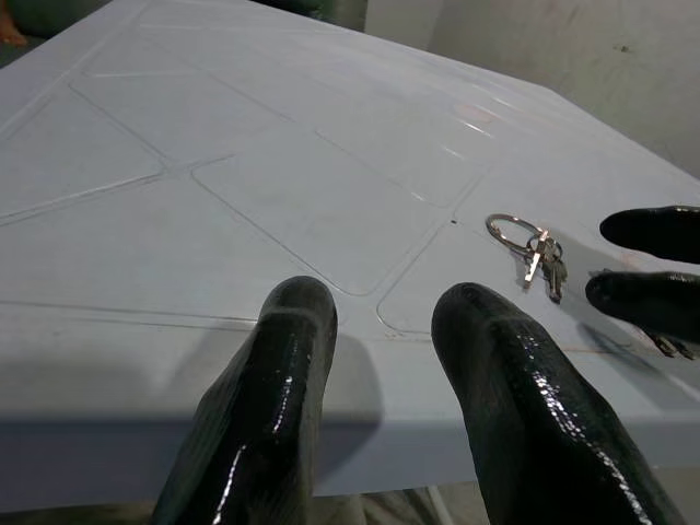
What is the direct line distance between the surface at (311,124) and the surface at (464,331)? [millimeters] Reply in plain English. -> Straight-line distance, the surface at (311,124) to the surface at (464,331): 256 mm.
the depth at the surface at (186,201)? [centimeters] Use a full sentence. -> Measured from the camera, the surface at (186,201) is 18.5 cm away.
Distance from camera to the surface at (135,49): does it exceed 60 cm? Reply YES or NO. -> NO.
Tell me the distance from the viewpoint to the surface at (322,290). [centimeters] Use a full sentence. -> In camera coordinates, the surface at (322,290) has a depth of 9.7 cm.
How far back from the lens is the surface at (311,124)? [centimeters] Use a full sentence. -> The surface at (311,124) is at a depth of 31.1 cm.
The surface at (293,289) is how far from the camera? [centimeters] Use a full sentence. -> Along the camera's viewing axis, the surface at (293,289) is 9.3 cm out.
